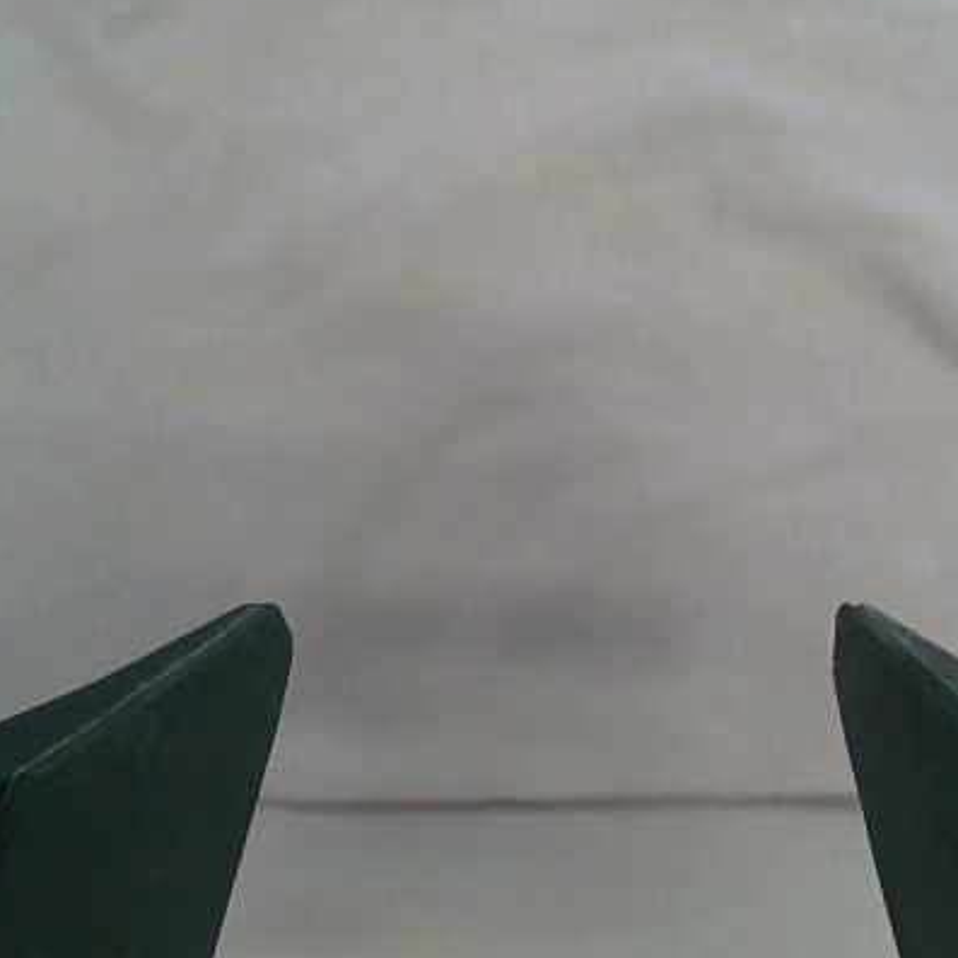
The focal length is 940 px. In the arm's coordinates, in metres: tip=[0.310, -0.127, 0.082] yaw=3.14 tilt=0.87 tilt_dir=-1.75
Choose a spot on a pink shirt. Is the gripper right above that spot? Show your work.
Pink shirt: pixel (594, 319)
Going straight down, the gripper lands at: (509, 581)
Gap right in the image ≈ 0.019 m
Gap up in the image ≈ 0.060 m
Image right, in the arm's axes = (cos(yaw), sin(yaw)) = (cos(3.14), sin(3.14)) = (-1.000, 0.002)
Image up, in the arm's axes = (-sin(yaw), cos(yaw)) = (-0.002, -1.000)
Move = gap right · image right + gap up · image up = 0.019 · (-1.000, 0.002) + 0.060 · (-0.002, -1.000) = (-0.019, -0.060) m
Goal = tip + move = (0.310, -0.127) + (-0.019, -0.060) = (0.291, -0.187) m
Length of the move = √((-0.019)² + (-0.060)²) = 0.063 m
Lined up (within 0.02 m)? 0.063 ≥ 0.02, so no
